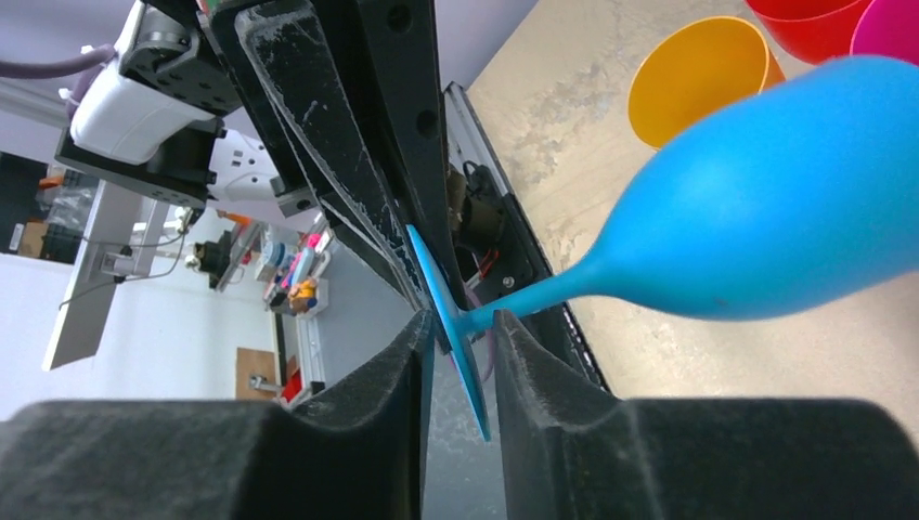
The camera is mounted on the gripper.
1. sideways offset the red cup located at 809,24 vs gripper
176 mm to the right
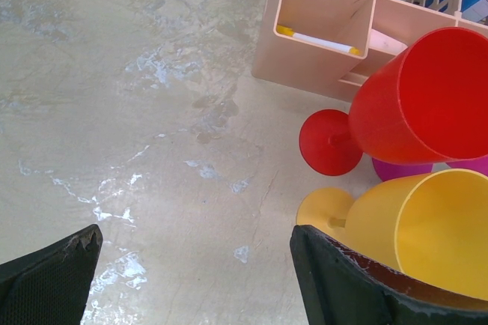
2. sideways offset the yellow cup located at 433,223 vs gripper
170 mm to the right
